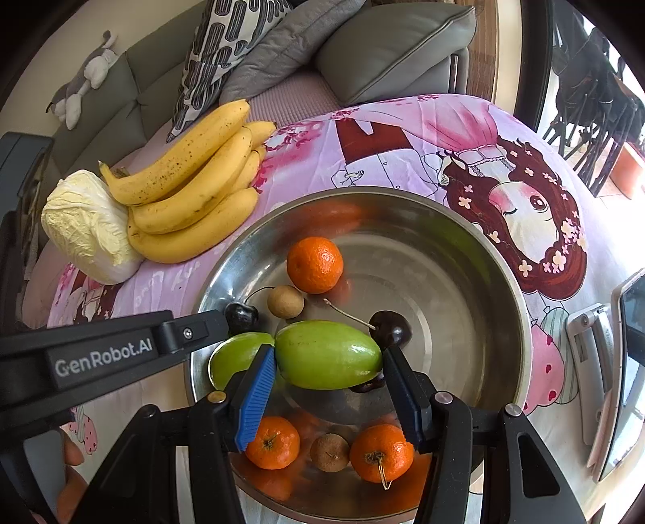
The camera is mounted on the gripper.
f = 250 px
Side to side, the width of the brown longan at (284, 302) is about 28 mm.
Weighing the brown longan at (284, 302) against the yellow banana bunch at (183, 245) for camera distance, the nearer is the brown longan.
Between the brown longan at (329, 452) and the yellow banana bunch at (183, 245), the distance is 238 mm.
